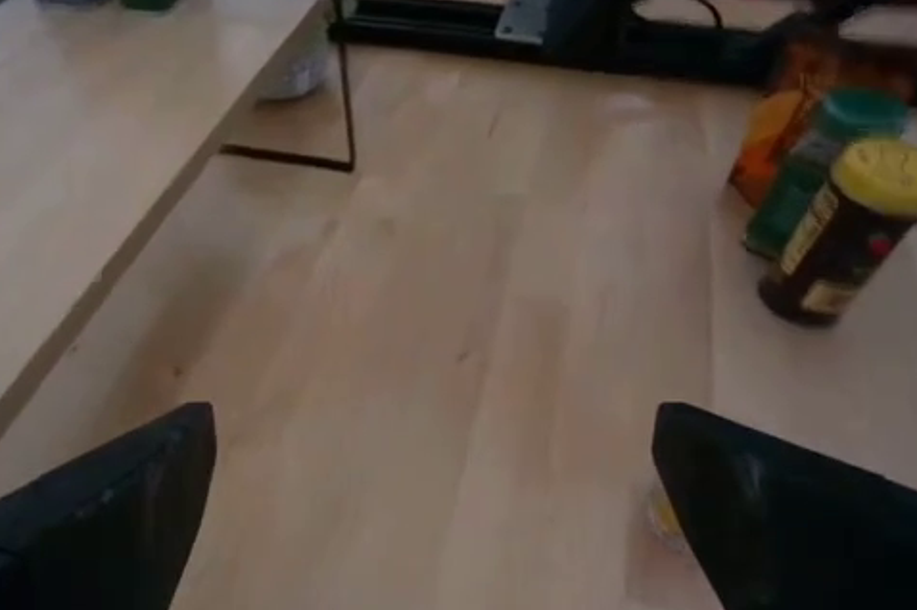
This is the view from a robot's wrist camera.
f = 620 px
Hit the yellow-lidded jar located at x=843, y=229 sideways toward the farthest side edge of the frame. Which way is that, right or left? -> left
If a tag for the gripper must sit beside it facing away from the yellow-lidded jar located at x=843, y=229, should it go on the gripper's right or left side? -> left
